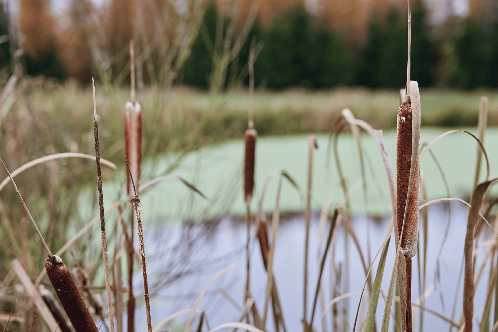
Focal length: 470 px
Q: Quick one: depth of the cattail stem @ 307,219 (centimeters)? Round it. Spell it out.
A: eighty-six centimetres
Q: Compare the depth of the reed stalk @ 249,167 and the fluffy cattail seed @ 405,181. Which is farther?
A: the reed stalk
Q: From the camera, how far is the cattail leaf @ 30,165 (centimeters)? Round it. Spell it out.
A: sixty-two centimetres
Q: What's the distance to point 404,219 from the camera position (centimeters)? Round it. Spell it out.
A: forty-five centimetres
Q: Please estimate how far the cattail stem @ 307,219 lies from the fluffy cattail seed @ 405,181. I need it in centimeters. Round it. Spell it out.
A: forty-two centimetres
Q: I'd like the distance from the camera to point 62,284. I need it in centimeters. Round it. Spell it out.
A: forty-two centimetres
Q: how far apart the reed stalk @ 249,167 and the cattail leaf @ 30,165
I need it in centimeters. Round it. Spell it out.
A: thirty-one centimetres
